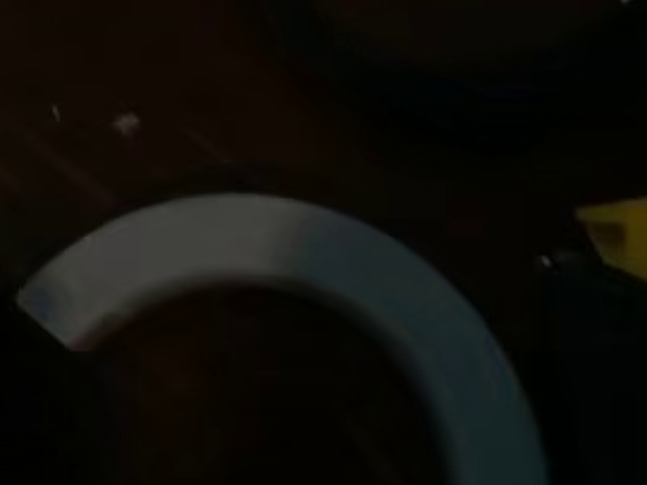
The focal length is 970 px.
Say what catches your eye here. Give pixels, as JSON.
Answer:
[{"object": "grey half-ring", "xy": [447, 340]}]

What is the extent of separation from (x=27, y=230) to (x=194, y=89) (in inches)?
1.03

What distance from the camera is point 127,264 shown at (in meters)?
0.103

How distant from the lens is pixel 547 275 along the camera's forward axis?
0.100 meters

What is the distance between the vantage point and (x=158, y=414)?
0.337 ft

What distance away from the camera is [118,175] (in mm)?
114

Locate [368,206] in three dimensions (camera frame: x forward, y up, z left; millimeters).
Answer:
(114, 4, -5)

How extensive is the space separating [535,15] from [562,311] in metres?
0.038

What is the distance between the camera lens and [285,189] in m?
0.114

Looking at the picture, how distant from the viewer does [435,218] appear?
114 millimetres

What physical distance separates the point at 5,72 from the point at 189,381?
0.045 m

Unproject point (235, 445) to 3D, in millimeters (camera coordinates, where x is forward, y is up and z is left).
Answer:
(103, -21, 9)

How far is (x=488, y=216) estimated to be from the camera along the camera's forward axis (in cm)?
11.3

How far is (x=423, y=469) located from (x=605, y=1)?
0.190 feet

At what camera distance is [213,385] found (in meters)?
0.104
